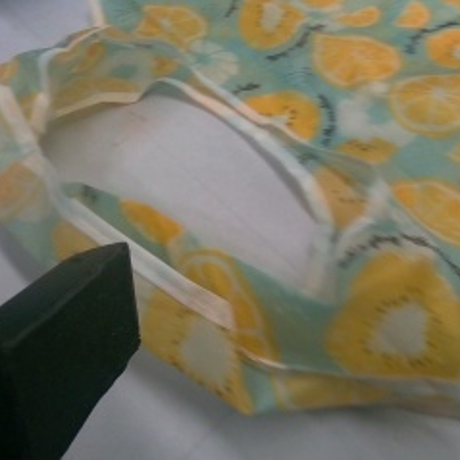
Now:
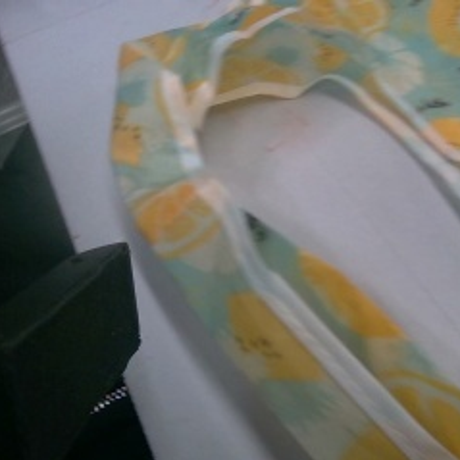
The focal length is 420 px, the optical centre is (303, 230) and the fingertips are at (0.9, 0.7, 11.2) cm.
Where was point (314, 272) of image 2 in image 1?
[133, 212]
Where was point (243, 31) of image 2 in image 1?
[64, 47]
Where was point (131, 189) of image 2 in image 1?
out of view
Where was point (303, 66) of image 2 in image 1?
[141, 76]
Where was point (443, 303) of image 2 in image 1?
[258, 228]
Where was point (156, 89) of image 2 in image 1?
out of view
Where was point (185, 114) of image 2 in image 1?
[21, 117]
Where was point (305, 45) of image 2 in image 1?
[142, 60]
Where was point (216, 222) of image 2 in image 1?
[39, 183]
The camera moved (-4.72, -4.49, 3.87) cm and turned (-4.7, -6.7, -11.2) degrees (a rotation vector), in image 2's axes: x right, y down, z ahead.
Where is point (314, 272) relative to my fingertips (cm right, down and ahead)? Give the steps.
In image 1: (133, 212)
Lens distortion: small
Without the rotation = (133, 212) rotated by (4.7, 6.7, 11.2) degrees = (196, 152)
Disparity in y = 152 - 272 = -120 px
Pixels from centre = 152 - 230 = -78 px
Depth = (focal length * move down - pixels from centre * move ahead) / disparity = (420 * (-4.49) - (-78) * 3.87) / (-120) = (-1885.8 - (-301.86)) / (-120) = -1583.94 / (-120) = 13.2 cm
Right of the camera = (x - centre x) * depth / focal length = (314 - 303) * 13.2 / 420 = 0.3 cm
Down from the camera = (y - centre y) * depth / focal length = (272 - 230) * 13.2 / 420 = 1.3 cm
Offset = (right, down, depth) - fingertips = (0.3, 1.3, 13.2) - (0.9, 0.7, 11.2) = (-0.6, 0.6, 2.0) cm
Between the fingers? no
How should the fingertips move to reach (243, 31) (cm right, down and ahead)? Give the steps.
In image 1: (64, 47)
Lens distortion: small
Without the rotation = (64, 47) rotated by (4.7, 6.7, 11.2) degrees = (158, -23)
Disparity in x = 158 - 243 = -85 px
Pixels from centre = 158 - 303 = -145 px
Depth = (focal length * move right - pixels from centre * move ahead) / disparity = (420 * (-4.72) - (-145) * 3.87) / (-85) = (-1982.4 - (-561.15)) / (-85) = -1421.25 / (-85) = 16.7 cm
Right of the camera = (x - centre x) * depth / focal length = (243 - 303) * 16.7 / 420 = -2.4 cm
Down from the camera = (y - centre y) * depth / focal length = (31 - 230) * 16.7 / 420 = -7.9 cm
Offset = (right, down, depth) - fingertips = (-2.4, -7.9, 16.7) - (0.9, 0.7, 11.2) = (-3.3, -8.6, 5.5) cm
Between the fingers? no
